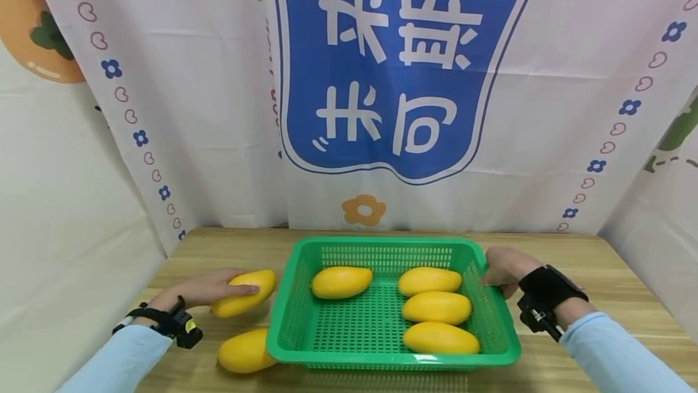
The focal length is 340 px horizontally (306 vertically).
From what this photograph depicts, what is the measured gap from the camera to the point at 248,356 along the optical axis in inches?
19.38

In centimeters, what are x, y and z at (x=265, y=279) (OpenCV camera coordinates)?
(-14.1, 15.7, 56.6)

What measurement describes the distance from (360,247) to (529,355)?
1.139 ft

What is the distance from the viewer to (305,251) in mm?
620

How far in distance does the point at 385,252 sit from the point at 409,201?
0.177 meters

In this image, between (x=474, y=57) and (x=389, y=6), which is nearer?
(x=389, y=6)

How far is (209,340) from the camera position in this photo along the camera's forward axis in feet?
1.859

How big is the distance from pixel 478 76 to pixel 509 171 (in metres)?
0.246

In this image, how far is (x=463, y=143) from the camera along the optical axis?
67.6cm

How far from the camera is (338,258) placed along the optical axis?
25.76 inches

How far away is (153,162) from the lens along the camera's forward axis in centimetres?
70.5

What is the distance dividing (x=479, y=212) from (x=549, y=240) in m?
0.174

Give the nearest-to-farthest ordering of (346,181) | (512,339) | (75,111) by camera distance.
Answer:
(512,339) < (75,111) < (346,181)

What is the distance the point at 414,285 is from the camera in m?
0.601

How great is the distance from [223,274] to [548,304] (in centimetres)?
46.0

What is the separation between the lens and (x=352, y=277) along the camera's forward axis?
61.4cm

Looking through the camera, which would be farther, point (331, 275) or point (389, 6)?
point (331, 275)

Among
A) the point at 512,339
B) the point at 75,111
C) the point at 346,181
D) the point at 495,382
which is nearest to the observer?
the point at 512,339

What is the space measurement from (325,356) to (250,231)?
463 mm

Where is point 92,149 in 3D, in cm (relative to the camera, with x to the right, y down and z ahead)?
(-42.1, -8.6, 57.4)

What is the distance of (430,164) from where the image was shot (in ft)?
2.302

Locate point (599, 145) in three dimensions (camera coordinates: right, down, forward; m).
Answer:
(0.518, -0.117, 0.682)

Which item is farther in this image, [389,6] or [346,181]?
[346,181]
